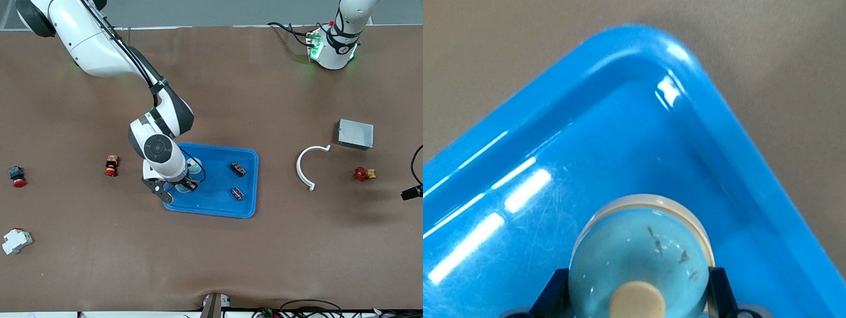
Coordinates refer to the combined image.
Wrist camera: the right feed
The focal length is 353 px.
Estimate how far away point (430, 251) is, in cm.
21.1
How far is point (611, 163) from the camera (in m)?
0.200
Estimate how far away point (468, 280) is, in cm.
21.4
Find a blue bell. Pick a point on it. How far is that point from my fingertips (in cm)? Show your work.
Where the fingertips would meet: pixel (639, 283), depth: about 16.4 cm
Blue bell: pixel (637, 287), depth: about 12.4 cm
Forward = object depth - fingertip depth = 12.4 - 16.4 = -4.0 cm
Right of the fingertips: about 0.2 cm
Down from the fingertips: about -1.3 cm
Straight-line distance = sqrt(forward^2 + right^2 + down^2) = sqrt((-4.0)^2 + 0.2^2 + (-1.3)^2) = 4.2 cm
